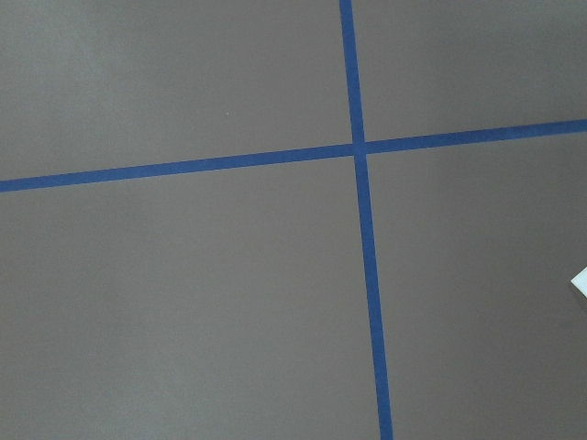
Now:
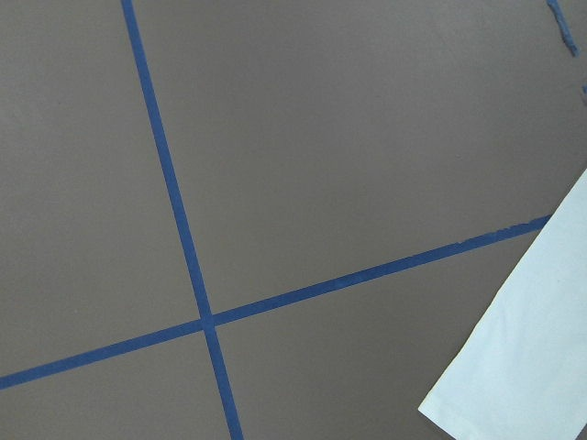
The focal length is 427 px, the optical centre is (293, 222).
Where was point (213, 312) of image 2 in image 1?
[366, 140]
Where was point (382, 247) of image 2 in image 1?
[563, 103]
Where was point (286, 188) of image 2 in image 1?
[468, 22]
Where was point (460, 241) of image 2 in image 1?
out of view
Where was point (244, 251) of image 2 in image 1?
[410, 82]
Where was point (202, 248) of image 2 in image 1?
[366, 72]
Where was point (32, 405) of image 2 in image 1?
[176, 197]
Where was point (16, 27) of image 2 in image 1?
out of view
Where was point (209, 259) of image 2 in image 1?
[371, 85]
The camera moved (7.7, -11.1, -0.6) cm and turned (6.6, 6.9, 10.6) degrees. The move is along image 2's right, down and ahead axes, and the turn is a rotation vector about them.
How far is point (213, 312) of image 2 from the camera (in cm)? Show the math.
Same point in image 1: (366, 140)
Lens distortion: small
Corrected for the turn = (366, 140) rotated by (-6.6, -6.9, -10.6) degrees = (302, 184)
Shift in y = 184 − 312 = -128 px
Pixels from centre = 184 − 222 = -38 px
Depth = (focal length × move down − pixels from centre × move ahead) / shift = (427 × (-11.1) − (-38) × (-0.6)) / (-128) = (-4739.7 − 22.8) / (-128) = -4762.5 / (-128) = 37.2 cm
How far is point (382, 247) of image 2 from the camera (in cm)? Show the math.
Same point in image 1: (563, 103)
Lens distortion: small
Corrected for the turn = (563, 103) rotated by (-6.6, -6.9, -10.6) degrees = (470, 121)
Shift in y = 121 − 247 = -126 px
Pixels from centre = 121 − 222 = -101 px
Depth = (focal length × move down − pixels from centre × move ahead) / shift = (427 × (-11.1) − (-101) × (-0.6)) / (-126) = (-4739.7 − 60.6) / (-126) = -4800.3 / (-126) = 38.1 cm
